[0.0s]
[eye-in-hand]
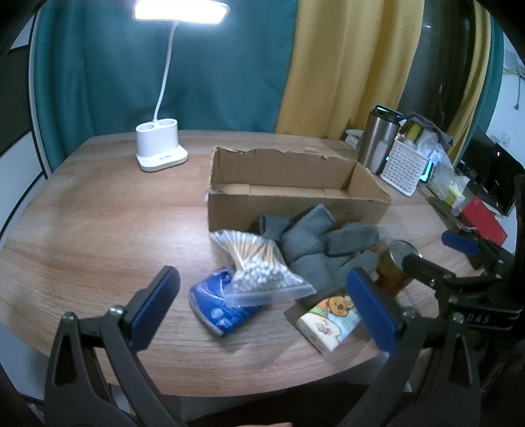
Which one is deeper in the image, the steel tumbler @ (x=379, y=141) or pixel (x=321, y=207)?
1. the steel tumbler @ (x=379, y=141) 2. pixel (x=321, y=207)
1
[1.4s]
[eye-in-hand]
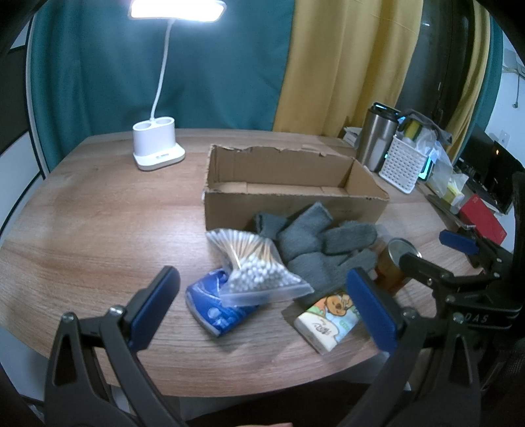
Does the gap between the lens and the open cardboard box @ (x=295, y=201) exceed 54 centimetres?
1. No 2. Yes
1
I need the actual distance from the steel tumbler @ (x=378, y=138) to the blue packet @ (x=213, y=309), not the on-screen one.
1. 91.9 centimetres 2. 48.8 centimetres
2
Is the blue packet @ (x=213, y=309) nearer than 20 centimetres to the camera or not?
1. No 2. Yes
2
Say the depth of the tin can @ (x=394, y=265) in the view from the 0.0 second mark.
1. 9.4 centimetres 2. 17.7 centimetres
2
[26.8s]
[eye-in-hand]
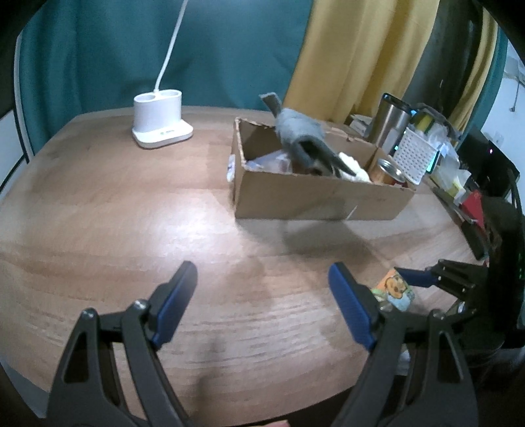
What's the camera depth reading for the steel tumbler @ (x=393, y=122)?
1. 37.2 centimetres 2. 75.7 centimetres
1
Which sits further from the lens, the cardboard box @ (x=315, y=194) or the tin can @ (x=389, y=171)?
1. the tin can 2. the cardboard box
1
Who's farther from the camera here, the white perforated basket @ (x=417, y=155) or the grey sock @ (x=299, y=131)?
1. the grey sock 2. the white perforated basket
2
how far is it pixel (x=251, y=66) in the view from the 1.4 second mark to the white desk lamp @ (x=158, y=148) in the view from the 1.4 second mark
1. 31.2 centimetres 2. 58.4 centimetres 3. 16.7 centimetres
1
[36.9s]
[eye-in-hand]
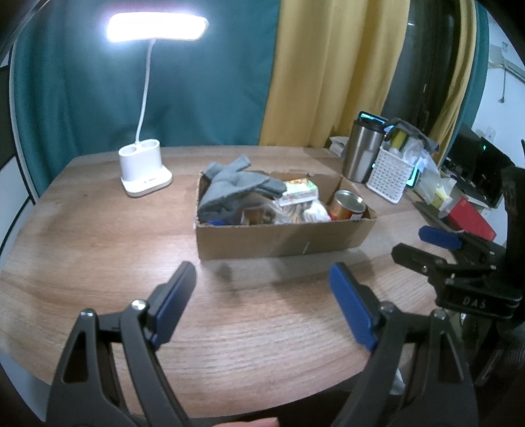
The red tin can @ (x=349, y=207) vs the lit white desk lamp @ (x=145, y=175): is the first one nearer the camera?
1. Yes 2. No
1
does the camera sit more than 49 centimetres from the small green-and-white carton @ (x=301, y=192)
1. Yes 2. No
2
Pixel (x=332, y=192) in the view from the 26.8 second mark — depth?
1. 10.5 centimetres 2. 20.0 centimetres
2
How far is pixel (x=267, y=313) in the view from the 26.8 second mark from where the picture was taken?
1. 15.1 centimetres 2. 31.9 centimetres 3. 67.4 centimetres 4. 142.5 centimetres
1
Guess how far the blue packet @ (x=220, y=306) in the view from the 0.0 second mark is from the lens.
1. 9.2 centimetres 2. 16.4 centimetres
2
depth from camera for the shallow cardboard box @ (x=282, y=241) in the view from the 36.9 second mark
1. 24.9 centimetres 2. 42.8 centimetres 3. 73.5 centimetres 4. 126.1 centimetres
1
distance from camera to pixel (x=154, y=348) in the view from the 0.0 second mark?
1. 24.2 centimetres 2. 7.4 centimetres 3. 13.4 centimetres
3
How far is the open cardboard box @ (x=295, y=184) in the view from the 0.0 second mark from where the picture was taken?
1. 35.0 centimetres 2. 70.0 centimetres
1
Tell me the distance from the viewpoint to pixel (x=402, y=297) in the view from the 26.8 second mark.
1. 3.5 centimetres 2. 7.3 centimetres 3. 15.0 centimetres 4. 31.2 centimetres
3
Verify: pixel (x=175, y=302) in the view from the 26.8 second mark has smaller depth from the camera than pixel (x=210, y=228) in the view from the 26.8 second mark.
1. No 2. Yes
2
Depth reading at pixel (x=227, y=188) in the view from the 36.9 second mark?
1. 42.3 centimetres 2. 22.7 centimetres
2
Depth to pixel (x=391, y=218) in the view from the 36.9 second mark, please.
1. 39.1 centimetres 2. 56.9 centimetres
1
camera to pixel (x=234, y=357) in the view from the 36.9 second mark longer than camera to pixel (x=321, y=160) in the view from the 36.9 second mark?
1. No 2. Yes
1
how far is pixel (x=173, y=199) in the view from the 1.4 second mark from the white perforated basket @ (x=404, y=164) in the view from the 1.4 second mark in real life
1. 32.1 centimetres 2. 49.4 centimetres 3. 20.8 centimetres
2
